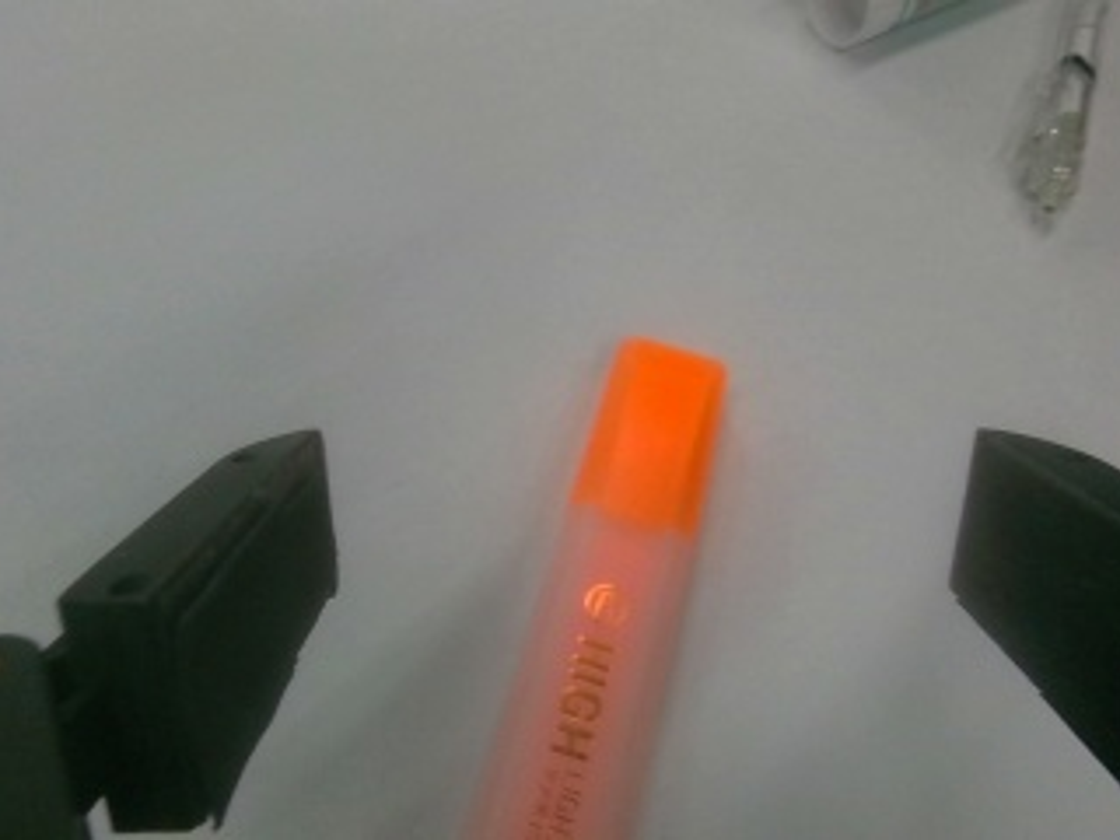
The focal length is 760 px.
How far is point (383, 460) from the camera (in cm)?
15.9
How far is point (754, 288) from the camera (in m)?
0.187
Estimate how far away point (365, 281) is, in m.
0.180
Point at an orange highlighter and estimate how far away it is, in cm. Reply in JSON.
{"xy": [568, 761], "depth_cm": 12.3}
